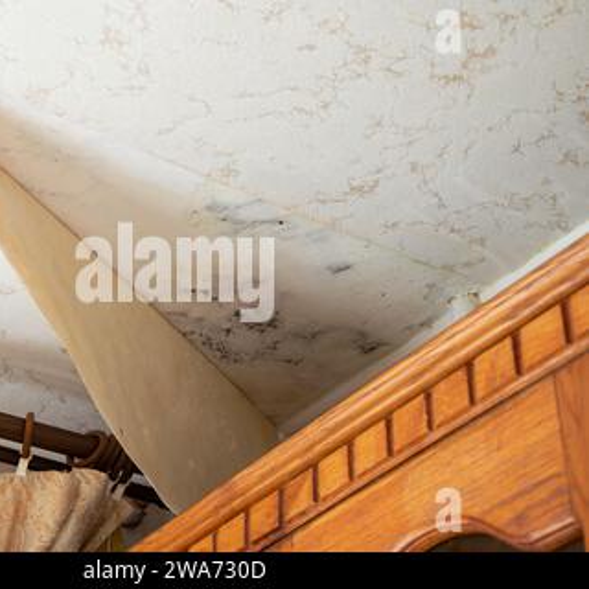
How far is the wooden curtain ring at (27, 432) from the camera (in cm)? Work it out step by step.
Endpoints: (30, 412), (24, 458)
Physical size ≈ 6.5 cm
Size in the image = √((30 - 24)² + (458 - 412)²) = 46 px
Focal length ≈ 1140 px
Depth = focal length · physical size / size in the image = 1140 · 6.5 / 46 = 161.1 cm
